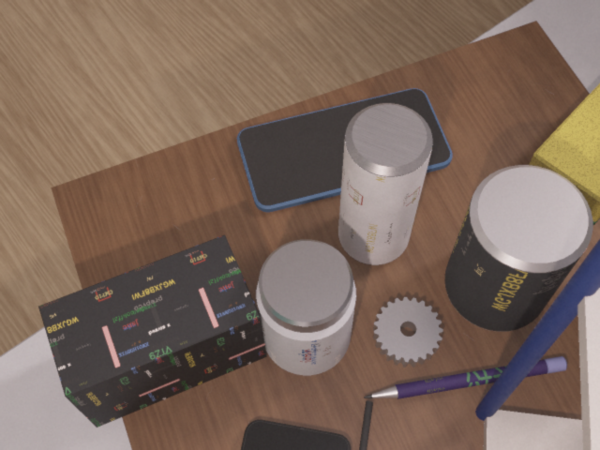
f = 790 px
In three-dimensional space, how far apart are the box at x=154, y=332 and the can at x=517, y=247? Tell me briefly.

22.3 cm

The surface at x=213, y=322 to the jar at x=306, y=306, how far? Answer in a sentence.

That's roughly 5.9 cm.

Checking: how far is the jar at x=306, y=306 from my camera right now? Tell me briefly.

Around 46.3 cm.

